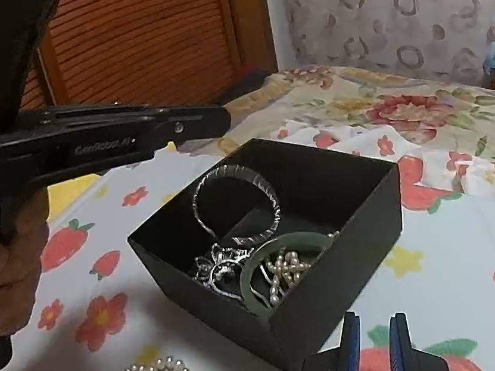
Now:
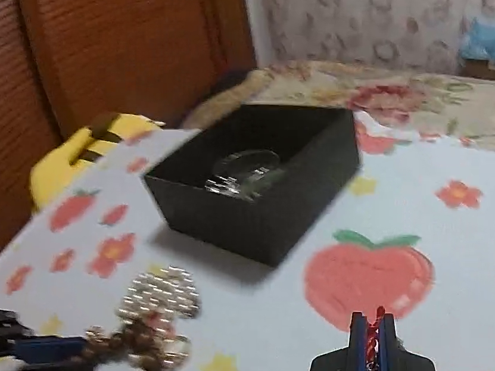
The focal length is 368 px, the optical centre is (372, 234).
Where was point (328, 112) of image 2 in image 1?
[365, 165]
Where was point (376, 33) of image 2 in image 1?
[401, 37]
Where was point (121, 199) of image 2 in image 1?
[114, 243]
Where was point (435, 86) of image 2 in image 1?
[463, 99]
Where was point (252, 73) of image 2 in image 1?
[271, 77]
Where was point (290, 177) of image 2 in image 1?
[316, 273]
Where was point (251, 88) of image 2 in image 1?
[270, 93]
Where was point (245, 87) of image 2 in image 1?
[263, 92]
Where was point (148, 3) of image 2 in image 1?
[161, 1]
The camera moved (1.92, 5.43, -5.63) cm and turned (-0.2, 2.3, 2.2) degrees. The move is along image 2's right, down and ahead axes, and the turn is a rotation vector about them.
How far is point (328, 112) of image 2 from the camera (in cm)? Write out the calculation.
Same point in image 1: (365, 165)
Lens distortion: too large to triangulate
Depth ~ 28.7 cm
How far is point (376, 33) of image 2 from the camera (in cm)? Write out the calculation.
Same point in image 1: (401, 37)
Lens distortion: too large to triangulate
Depth ~ 191.3 cm
